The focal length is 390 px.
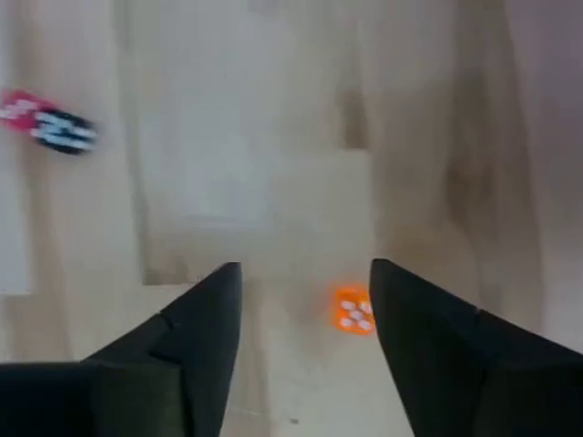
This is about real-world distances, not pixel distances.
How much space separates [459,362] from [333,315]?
0.083m

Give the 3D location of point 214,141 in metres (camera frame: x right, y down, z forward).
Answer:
(-0.029, -0.029, 0.146)

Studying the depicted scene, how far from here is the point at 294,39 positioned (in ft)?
0.473

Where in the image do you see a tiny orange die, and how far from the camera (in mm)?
(352,308), 143 mm

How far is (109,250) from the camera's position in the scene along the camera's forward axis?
0.148 meters

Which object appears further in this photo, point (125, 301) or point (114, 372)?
point (125, 301)

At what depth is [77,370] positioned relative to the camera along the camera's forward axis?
0.035 meters

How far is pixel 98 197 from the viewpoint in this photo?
0.484 feet

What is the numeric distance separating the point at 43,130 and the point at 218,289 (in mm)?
99

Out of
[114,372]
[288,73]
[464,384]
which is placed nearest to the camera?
[114,372]

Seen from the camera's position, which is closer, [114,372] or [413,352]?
[114,372]

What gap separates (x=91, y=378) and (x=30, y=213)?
141mm

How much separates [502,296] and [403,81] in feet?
0.281

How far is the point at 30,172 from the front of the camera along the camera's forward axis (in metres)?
0.148

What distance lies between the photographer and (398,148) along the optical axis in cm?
14.5

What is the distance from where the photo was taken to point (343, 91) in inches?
5.69

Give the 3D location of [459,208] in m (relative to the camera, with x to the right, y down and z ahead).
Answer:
(0.061, -0.004, 0.145)

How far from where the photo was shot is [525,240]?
0.477 feet
